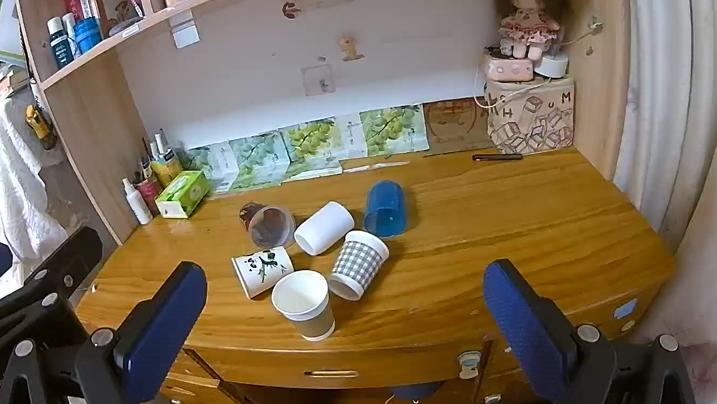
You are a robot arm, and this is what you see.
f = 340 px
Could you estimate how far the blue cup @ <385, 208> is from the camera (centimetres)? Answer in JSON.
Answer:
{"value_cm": 54.2}
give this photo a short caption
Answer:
cups scattered on a wooden desk
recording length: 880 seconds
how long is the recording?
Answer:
the recording is 880 seconds long.
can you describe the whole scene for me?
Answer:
a wooden desk with drawers sits against a pale wall, with a group of different cups in the middle of it. there are pens and a green tissue pack on the left, and a doll sits above a decorated box at the back right. dark gripper fingers with blue pads show at the bottom of the view.
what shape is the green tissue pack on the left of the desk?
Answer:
it's a rectangular box shape.
